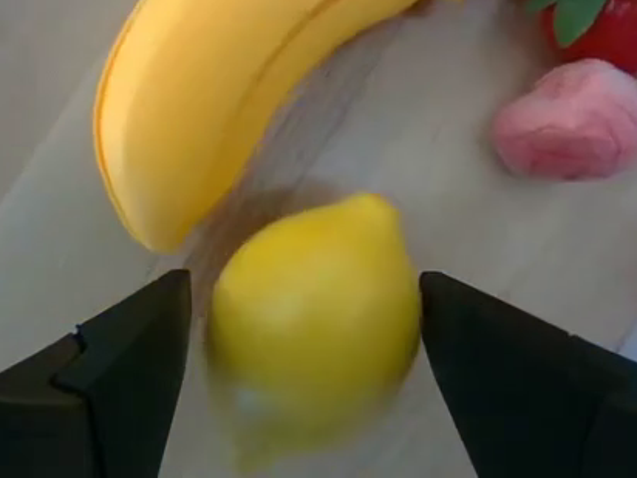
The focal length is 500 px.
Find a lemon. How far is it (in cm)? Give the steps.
Pixel: (317, 317)
Endpoints: (281, 221), (346, 434)
Span in pixels = √((346 - 281)² + (434 - 221)²) = 223 px
True span ≈ 4.5 cm
Distance = focal length × true span / span in pixels = 500 × 4.5 / 223 = 10.1 cm
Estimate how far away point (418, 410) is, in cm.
13.5
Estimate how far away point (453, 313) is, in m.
0.09
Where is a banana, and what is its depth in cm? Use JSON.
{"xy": [245, 51], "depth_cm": 9.2}
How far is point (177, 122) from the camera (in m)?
0.09
